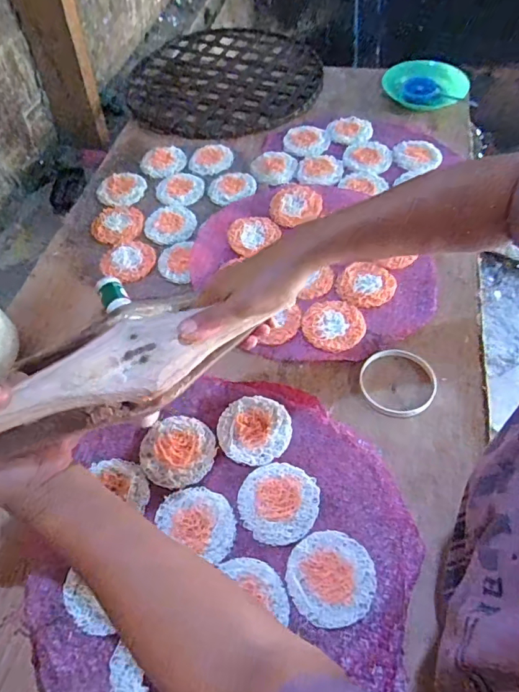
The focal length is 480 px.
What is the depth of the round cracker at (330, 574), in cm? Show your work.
Edge pixels: (330, 530), (330, 629)
Real size ≈ 9.3 cm
Size in the image = 629 − 530 = 99 px
Distance from the camera = focal length × real size ÷ size in the image = 480 × 9.3 ÷ 99 = 45.1 cm
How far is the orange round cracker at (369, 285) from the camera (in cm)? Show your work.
Edge pixels: (335, 285), (397, 285)
Real size ≈ 8.6 cm
Size in the image = 397 − 335 = 62 px
Distance from the camera = focal length × real size ÷ size in the image = 480 × 8.6 ÷ 62 = 66.6 cm
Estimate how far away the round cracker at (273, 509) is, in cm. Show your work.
Edge pixels: (278, 462), (278, 546)
Real size ≈ 8.6 cm
Size in the image = 546 − 462 = 84 px
Distance from the camera = focal length × real size ÷ size in the image = 480 × 8.6 ÷ 84 = 49.1 cm
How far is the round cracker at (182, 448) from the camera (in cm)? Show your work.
Edge pixels: (138, 453), (216, 453)
Real size ≈ 8.5 cm
Size in the image = 216 − 138 = 78 px
Distance from the camera = focal length × real size ÷ size in the image = 480 × 8.5 ÷ 78 = 52.3 cm
